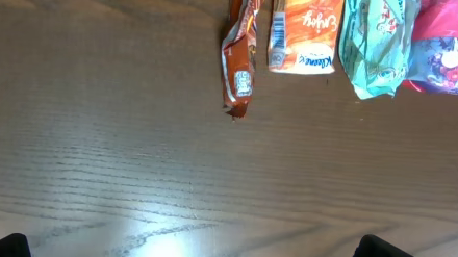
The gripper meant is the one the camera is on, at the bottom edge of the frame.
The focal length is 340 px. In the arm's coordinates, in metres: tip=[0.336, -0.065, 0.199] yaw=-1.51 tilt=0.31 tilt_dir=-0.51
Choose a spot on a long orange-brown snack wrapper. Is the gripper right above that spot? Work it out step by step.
Long orange-brown snack wrapper: at (237, 77)
Where the gripper would land: (149, 126)
Error right in the picture ≈ 0.066 m
Error up in the picture ≈ 0.044 m
Picture right, in the arm's axes = (cos(yaw), sin(yaw)) = (cos(-1.51), sin(-1.51)) = (0.061, -0.998)
Picture up, in the arm's axes = (-sin(yaw), cos(yaw)) = (0.998, 0.061)
Move = error right * picture right + error up * picture up = 0.066 * (0.061, -0.998) + 0.044 * (0.998, 0.061) = (0.048, -0.063) m
New position = tip + move = (0.336, -0.065) + (0.048, -0.063) = (0.384, -0.128) m
Distance to move = sqrt(0.048^2 + (-0.063)^2) = 0.079 m
Lined up (within 0.02 m)? 0.079 >= 0.02, so no
